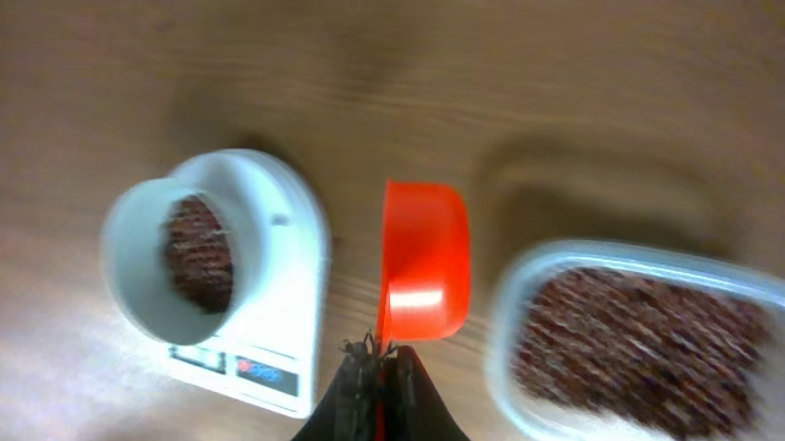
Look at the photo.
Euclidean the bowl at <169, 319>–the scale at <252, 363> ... 81 millimeters
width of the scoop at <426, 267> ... 27 millimeters
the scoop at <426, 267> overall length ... 51 millimeters
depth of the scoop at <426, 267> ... 119 millimeters
